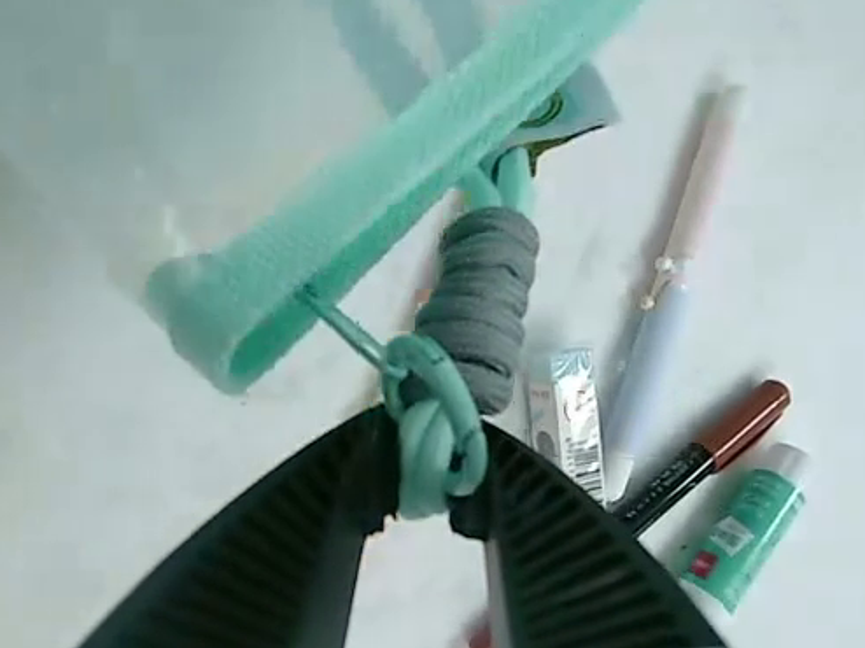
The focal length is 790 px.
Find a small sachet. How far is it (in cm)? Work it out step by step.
Pixel: (569, 415)
Edge pixels: (527, 428), (598, 423)
Size in pixels = √((598 − 527)² + (428 − 423)²) = 71 px
True size ≈ 2.3 cm
Depth = focal length × true size ÷ size in pixels = 790 × 2.3 ÷ 71 = 25.6 cm
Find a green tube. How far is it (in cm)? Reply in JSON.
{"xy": [750, 533], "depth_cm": 27.5}
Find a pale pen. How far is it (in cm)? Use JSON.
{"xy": [669, 302], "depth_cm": 26.7}
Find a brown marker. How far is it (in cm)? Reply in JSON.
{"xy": [710, 445], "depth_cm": 27.2}
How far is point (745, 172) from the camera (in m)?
0.282
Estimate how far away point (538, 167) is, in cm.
25.1
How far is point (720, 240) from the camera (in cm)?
27.8
